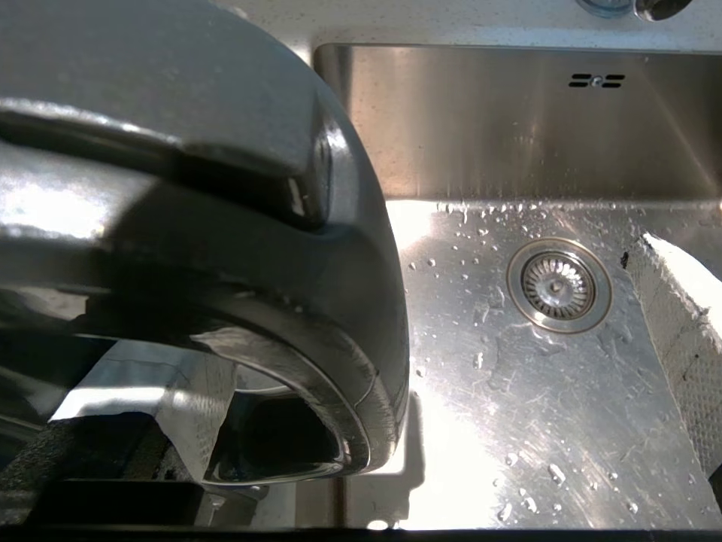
Input: How far is the spot at pixel (x=548, y=105) from where the picture was taken?
(A) 64 cm
(B) 93 cm
(C) 44 cm
(D) 135 cm
Output: C
Input: Camera distance of the spot at pixel (x=316, y=37)?
(A) 25 cm
(B) 38 cm
Output: B
Input: Please identify which of the spot at pixel (x=581, y=61) and the spot at pixel (x=627, y=200) is nearest the camera.
(A) the spot at pixel (x=581, y=61)
(B) the spot at pixel (x=627, y=200)
Output: A
Input: In this picture, how far from the camera is the spot at pixel (x=673, y=153)?
(A) 50 cm
(B) 16 cm
(C) 28 cm
(D) 9 cm
Output: A
Input: I need to know: is the spot at pixel (x=514, y=332) over 37 cm from the camera?
(A) No
(B) Yes
Output: B
Input: So how far away from us is the spot at pixel (x=389, y=138) in this picture?
(A) 96 cm
(B) 49 cm
Output: B
